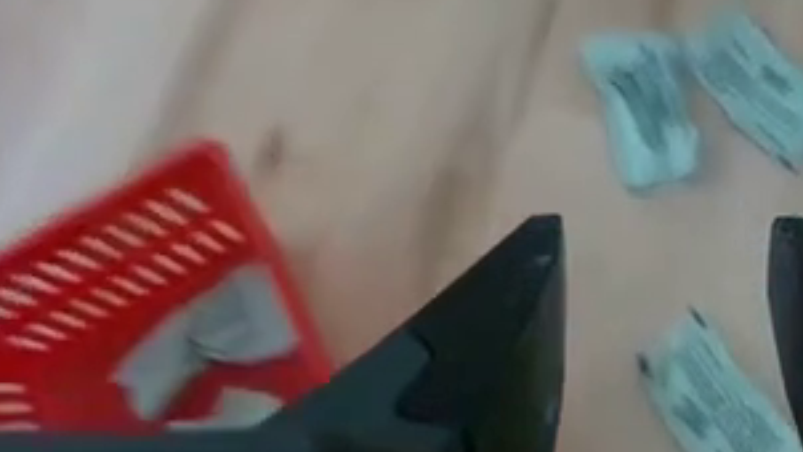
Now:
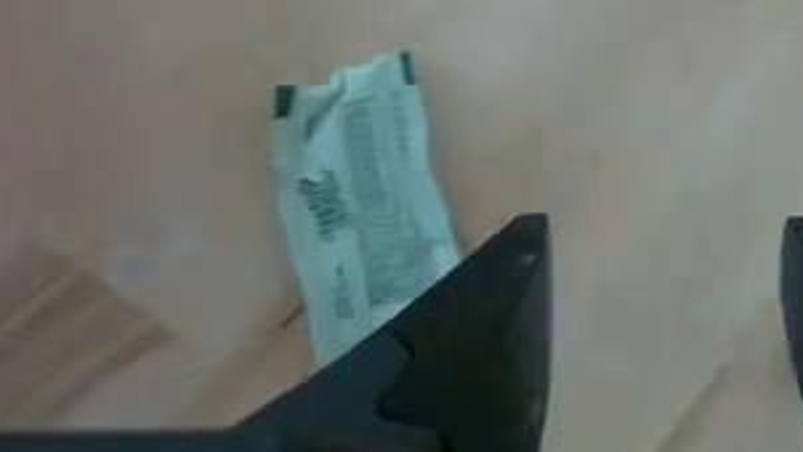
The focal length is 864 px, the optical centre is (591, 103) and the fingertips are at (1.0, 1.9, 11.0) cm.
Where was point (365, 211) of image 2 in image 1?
[716, 411]
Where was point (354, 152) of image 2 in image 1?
[694, 379]
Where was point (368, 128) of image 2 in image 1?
[694, 362]
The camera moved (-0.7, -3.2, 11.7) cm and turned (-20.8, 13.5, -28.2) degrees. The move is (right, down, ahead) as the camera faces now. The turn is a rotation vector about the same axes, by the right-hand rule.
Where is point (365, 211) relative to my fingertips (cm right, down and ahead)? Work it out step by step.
Same point in image 1: (716, 411)
Lens distortion: small
Corrected for the turn = (716, 411) rotated by (20.8, -13.5, 28.2) degrees = (438, 69)
Shift in y = 69 - 211 = -142 px
Pixels from centre = 69 - 103 = -34 px
Depth = (focal length * move down - pixels from centre * move ahead) / shift = (864 * (-3.2) - (-34) * 11.7) / (-142) = (-2764.8 - (-397.8)) / (-142) = -2367 / (-142) = 16.7 cm
Right of the camera = (x - centre x) * depth / focal length = (365 - 591) * 16.7 / 864 = -4.4 cm
Down from the camera = (y - centre y) * depth / focal length = (211 - 103) * 16.7 / 864 = 2.1 cm
Offset = (right, down, depth) - fingertips = (-4.4, 2.1, 16.7) - (1.0, 1.9, 11.0) = (-5.4, 0.2, 5.7) cm
Is that point where the fingertips would close? no
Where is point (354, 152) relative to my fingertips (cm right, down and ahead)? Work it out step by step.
Same point in image 1: (694, 379)
Lens distortion: small
Corrected for the turn = (694, 379) rotated by (20.8, -13.5, 28.2) degrees = (432, 35)
Shift in y = 35 - 152 = -117 px
Pixels from centre = 35 - 103 = -68 px
Depth = (focal length * move down - pixels from centre * move ahead) / shift = (864 * (-3.2) - (-68) * 11.7) / (-117) = (-2764.8 - (-795.6)) / (-117) = -1969.2 / (-117) = 16.8 cm
Right of the camera = (x - centre x) * depth / focal length = (354 - 591) * 16.8 / 864 = -4.6 cm
Down from the camera = (y - centre y) * depth / focal length = (152 - 103) * 16.8 / 864 = 1.0 cm
Offset = (right, down, depth) - fingertips = (-4.6, 1.0, 16.8) - (1.0, 1.9, 11.0) = (-5.6, -0.9, 5.8) cm
Is that point where the fingertips would close? no
